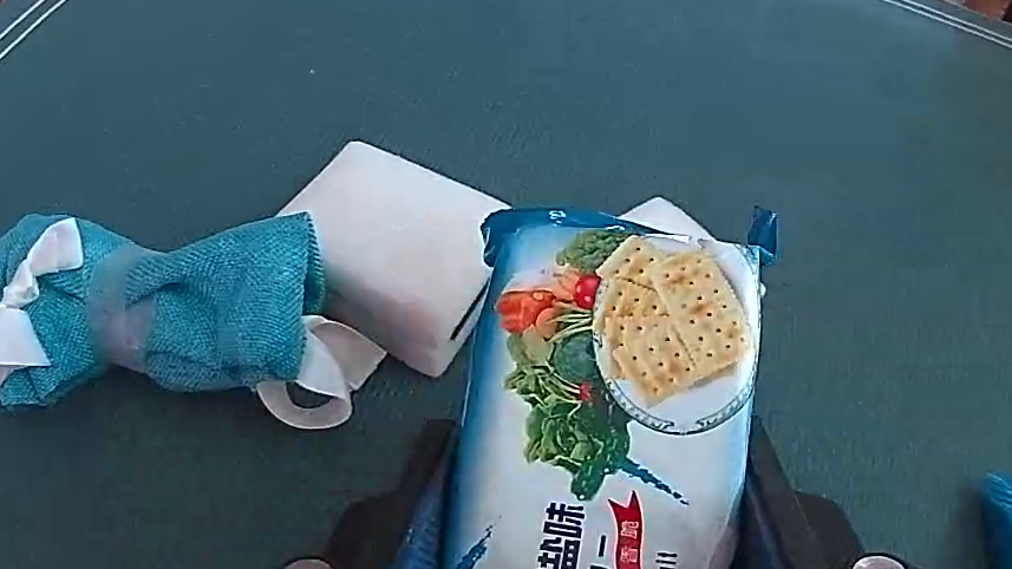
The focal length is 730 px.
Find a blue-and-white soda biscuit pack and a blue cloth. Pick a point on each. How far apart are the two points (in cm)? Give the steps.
Blue-and-white soda biscuit pack: pixel (591, 522), depth ≈ 9.5 cm
Blue cloth: pixel (210, 314), depth ≈ 15.3 cm
Difference in the image plane ≈ 9.2 cm
Depth difference = 15.3 - 9.5 = 5.8 cm
Distance = √(difference in the image plane² + depth difference²) = √(9.2² + 5.8²) = 10.9 cm
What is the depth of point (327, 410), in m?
0.17
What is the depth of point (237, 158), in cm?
23.4
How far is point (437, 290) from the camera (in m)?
0.18
